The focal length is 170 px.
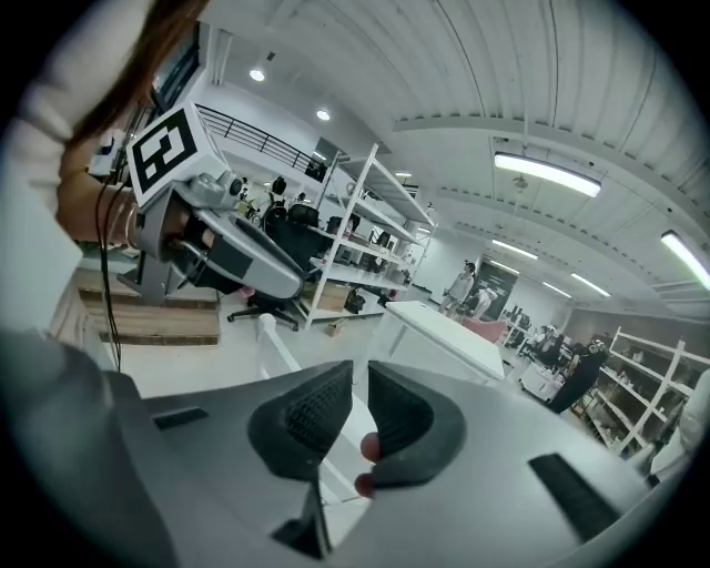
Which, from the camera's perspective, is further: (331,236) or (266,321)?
(331,236)

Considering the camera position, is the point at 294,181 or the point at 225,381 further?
the point at 294,181

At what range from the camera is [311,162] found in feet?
21.639

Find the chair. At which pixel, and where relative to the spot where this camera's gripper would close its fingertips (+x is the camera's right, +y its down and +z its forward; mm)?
(276,346), offset (-138, 72, 163)

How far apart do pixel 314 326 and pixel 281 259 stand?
1.852 m

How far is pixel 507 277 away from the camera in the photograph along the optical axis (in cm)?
448.2

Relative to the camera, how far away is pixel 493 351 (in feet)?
3.082

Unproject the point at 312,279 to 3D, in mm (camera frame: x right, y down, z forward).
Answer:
(-534, 19, 1928)

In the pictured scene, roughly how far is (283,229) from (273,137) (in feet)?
21.018

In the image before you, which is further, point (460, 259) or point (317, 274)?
point (460, 259)

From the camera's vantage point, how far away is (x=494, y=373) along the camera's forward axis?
2.129 ft

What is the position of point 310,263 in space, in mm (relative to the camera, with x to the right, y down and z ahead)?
(-514, -152, 1766)

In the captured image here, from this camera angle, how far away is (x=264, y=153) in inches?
200.23

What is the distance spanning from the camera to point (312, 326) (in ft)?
6.094

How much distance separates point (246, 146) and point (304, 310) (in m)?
6.828

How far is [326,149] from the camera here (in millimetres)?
6532

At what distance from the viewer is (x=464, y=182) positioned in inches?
106.07

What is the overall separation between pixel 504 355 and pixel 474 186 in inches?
163.48
